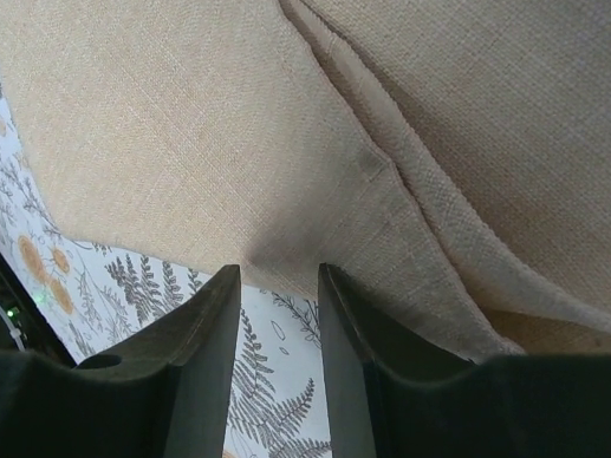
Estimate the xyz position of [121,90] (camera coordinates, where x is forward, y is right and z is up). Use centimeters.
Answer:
(16.2, -6.6, 5.0)

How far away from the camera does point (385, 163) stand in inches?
4.80

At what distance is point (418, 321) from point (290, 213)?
5.0 cm

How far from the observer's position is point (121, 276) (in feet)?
0.828

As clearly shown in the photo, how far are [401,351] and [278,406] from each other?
0.138 metres

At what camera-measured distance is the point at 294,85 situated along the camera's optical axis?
0.130 m

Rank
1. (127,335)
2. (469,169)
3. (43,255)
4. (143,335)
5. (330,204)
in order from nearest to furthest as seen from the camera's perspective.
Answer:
(143,335)
(469,169)
(330,204)
(127,335)
(43,255)

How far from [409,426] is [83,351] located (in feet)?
1.134

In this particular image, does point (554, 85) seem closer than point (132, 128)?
Yes

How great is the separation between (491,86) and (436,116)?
1.4 centimetres

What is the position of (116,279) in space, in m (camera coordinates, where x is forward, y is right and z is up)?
(0.258, -0.107, -0.028)

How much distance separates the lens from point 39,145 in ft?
0.618

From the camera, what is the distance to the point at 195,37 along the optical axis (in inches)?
5.59

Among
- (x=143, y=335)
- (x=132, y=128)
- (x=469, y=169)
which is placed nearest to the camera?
(x=143, y=335)

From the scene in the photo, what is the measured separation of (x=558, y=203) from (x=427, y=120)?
34 mm

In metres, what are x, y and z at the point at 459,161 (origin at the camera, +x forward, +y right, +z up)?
(0.113, 0.037, 0.016)

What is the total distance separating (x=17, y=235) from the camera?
340mm

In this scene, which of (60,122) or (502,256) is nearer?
(502,256)

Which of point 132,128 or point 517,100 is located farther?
point 132,128

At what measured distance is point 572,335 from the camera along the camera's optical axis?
112mm

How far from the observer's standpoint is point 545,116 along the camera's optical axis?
98 millimetres

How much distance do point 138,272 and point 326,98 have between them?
0.511 feet

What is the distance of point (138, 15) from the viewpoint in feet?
0.485
